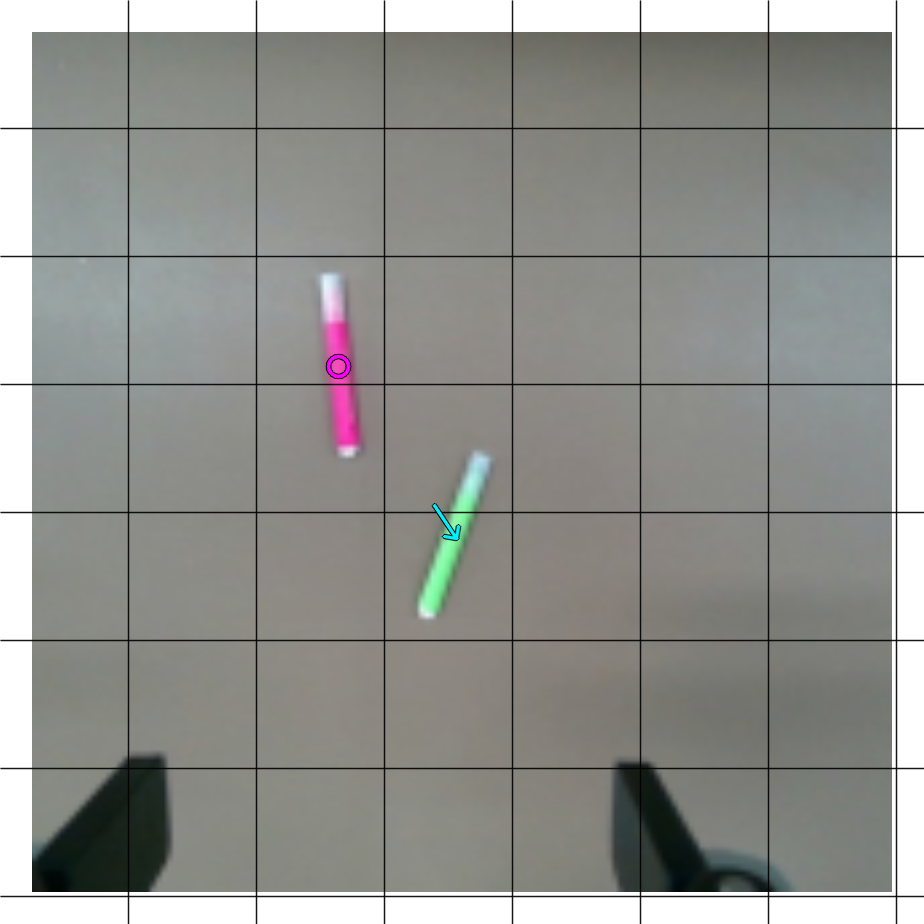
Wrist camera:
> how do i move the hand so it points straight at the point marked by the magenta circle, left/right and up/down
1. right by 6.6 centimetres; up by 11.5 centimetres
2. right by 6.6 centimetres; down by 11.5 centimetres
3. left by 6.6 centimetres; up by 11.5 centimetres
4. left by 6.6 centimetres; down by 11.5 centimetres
3
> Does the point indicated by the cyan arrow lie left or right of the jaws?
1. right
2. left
1
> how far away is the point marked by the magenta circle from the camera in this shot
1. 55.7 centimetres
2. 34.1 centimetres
1
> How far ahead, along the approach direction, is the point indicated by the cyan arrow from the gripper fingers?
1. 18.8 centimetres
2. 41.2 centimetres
2
